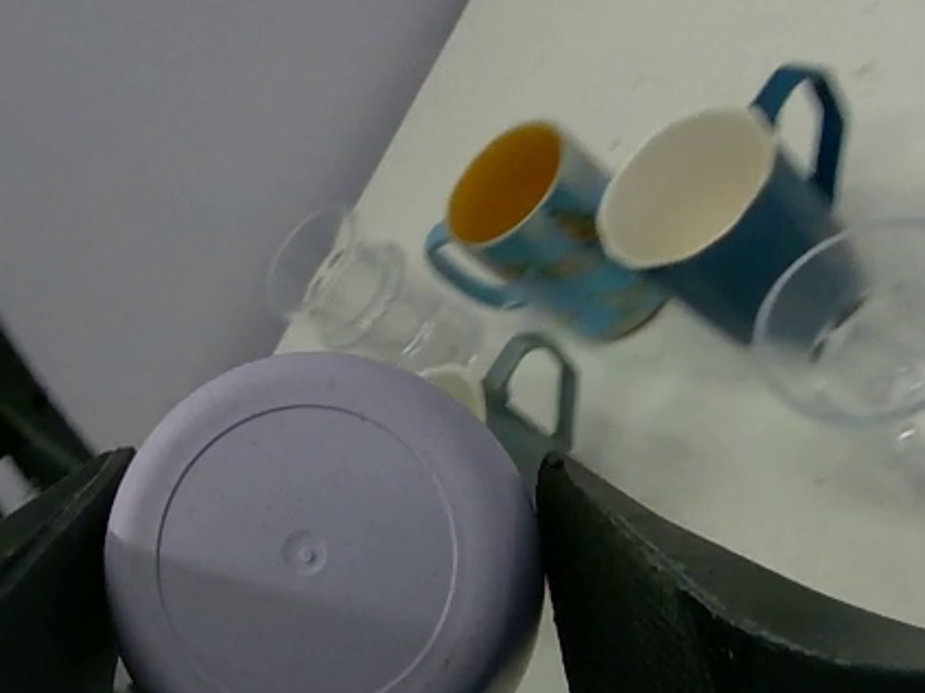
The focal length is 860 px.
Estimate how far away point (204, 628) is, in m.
0.105
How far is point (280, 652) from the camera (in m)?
0.104
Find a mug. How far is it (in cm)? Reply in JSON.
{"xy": [530, 241], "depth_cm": 45.1}
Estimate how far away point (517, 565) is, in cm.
10.9
